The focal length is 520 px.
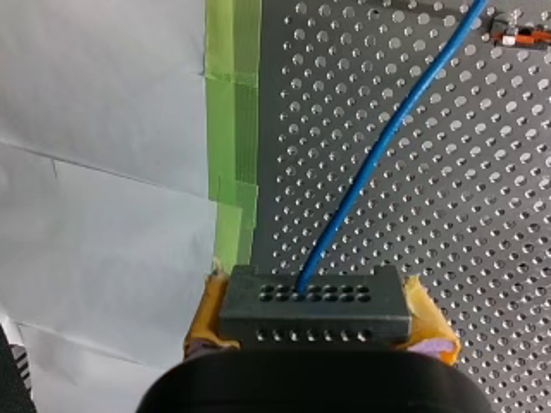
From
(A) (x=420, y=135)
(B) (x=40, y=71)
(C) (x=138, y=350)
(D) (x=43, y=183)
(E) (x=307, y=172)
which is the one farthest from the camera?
(C) (x=138, y=350)

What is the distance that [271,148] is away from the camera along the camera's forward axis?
485mm

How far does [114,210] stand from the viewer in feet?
1.87

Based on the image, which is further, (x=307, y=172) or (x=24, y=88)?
(x=24, y=88)

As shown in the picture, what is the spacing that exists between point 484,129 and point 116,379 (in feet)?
1.74

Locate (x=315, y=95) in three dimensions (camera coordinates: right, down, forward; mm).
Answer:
(36, -97, 455)

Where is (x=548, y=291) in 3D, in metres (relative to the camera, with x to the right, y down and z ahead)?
(0.248, 0.077, 0.457)

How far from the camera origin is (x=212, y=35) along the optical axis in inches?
18.26

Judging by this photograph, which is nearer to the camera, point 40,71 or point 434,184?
point 434,184

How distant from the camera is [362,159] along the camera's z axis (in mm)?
464

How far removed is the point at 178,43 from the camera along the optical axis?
0.48 meters

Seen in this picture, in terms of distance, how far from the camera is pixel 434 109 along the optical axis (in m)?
0.43

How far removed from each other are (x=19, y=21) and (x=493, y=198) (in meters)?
0.47

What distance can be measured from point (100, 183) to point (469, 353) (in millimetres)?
417

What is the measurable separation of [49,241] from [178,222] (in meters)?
0.18

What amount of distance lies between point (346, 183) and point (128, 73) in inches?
9.08

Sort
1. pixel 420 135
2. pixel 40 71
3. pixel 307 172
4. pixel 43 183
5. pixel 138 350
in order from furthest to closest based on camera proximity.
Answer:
pixel 138 350 → pixel 43 183 → pixel 40 71 → pixel 307 172 → pixel 420 135

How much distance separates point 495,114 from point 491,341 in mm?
222

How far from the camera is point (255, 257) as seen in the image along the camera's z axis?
53.2 centimetres

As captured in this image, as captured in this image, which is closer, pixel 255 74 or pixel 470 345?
pixel 255 74

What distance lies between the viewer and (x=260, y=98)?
47.1 cm

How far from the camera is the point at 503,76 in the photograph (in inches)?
16.01

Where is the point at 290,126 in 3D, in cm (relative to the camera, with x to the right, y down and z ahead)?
(1.3, -7.3, 47.2)
